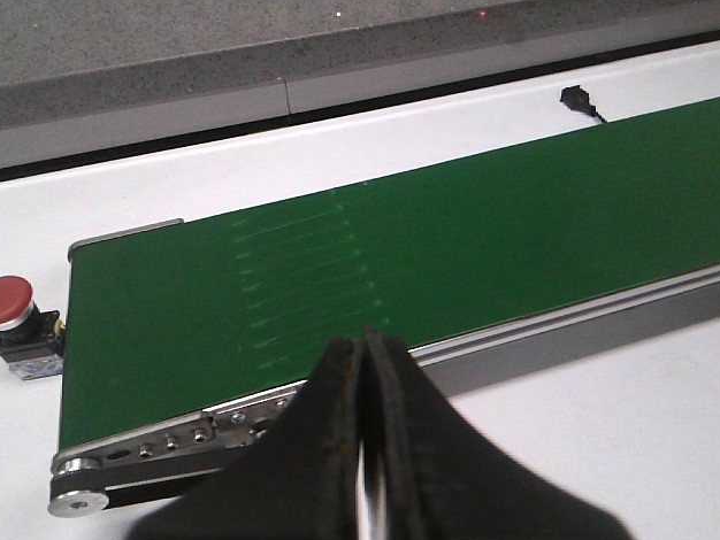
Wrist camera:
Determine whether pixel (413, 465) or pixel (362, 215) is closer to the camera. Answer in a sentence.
Between pixel (413, 465) and pixel (362, 215), the one closer to the camera is pixel (413, 465).
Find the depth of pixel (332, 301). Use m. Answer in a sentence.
The range from the camera to pixel (332, 301) is 0.356 meters.
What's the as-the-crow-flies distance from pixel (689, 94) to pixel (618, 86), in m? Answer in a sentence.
A straight line from pixel (689, 94) to pixel (618, 86) would be 0.070 meters long.
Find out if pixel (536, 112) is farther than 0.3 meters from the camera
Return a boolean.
true
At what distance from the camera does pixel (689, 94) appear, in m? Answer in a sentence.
From where the picture was taken, pixel (689, 94) is about 0.591 meters away.
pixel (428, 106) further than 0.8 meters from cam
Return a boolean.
false
